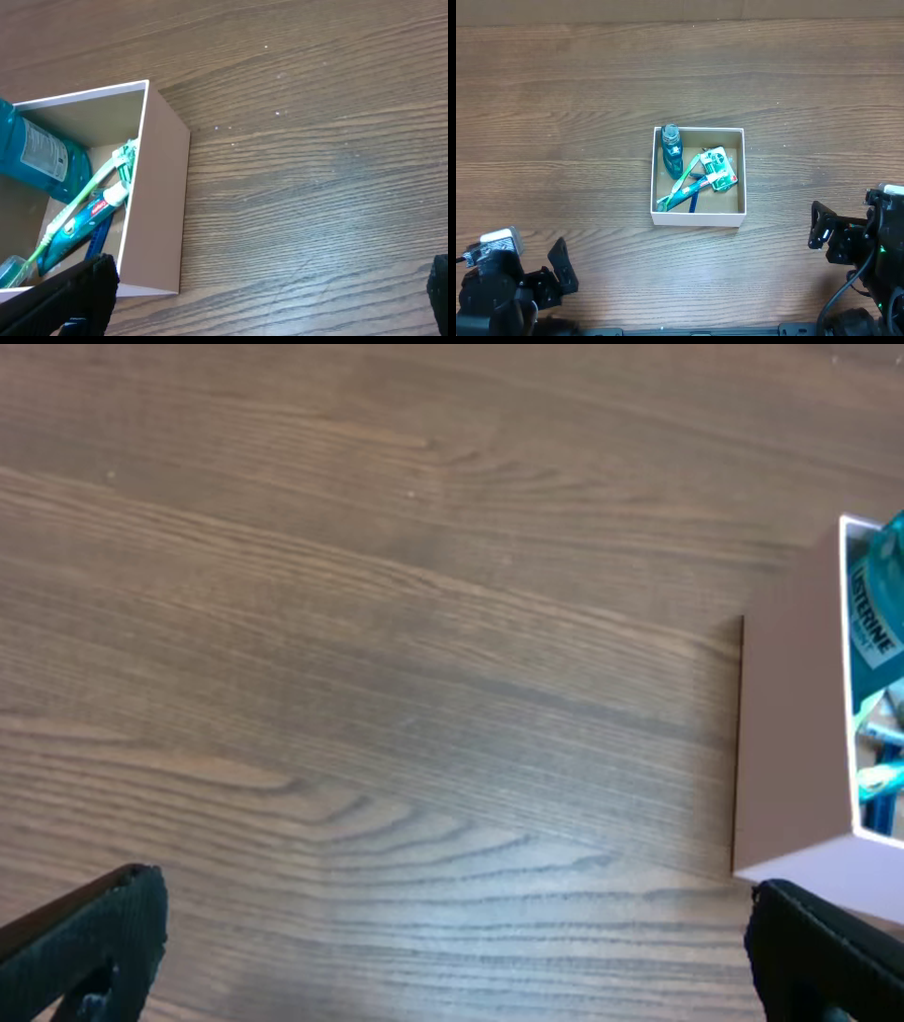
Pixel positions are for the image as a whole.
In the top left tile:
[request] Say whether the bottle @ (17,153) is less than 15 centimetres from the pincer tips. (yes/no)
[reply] no
